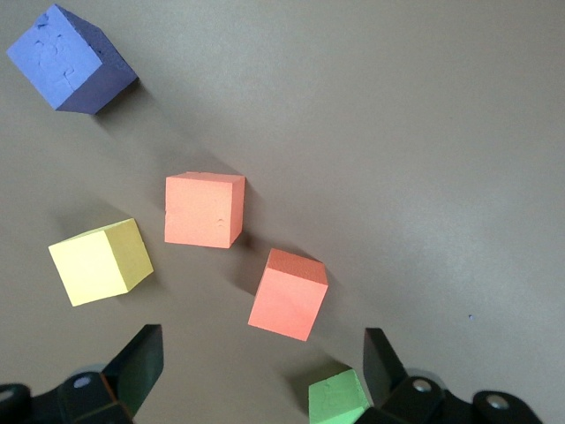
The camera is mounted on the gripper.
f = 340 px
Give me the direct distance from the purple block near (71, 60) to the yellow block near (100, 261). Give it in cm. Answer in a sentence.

The yellow block near (100, 261) lies at a distance from the purple block near (71, 60) of about 17.7cm.

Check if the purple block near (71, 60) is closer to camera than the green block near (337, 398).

yes

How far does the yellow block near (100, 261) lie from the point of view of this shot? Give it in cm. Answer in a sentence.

In this image, the depth of the yellow block near (100, 261) is roughly 32.0cm.

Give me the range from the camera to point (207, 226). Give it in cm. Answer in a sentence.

In camera coordinates, point (207, 226) has a depth of 30.6cm.

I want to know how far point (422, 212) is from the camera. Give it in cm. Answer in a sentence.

Point (422, 212) is at a depth of 35.7cm.

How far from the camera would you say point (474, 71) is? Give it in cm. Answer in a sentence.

Point (474, 71) is at a depth of 32.6cm.

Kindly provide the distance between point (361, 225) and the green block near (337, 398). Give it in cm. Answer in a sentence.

Between point (361, 225) and the green block near (337, 398), the distance is 18.8cm.

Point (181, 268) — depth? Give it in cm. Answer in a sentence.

The estimated depth of point (181, 268) from the camera is 38.2cm.

